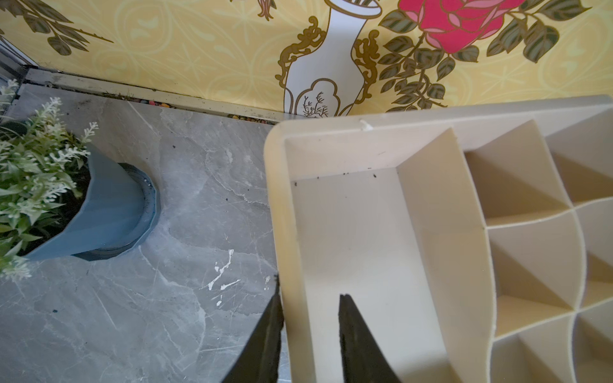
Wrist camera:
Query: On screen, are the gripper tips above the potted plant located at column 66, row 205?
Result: No.
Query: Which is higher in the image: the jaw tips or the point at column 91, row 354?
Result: The jaw tips are higher in the image.
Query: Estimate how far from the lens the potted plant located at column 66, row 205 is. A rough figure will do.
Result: The potted plant located at column 66, row 205 appears at a camera distance of 8 inches.
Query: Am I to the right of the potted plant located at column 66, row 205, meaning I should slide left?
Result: Yes
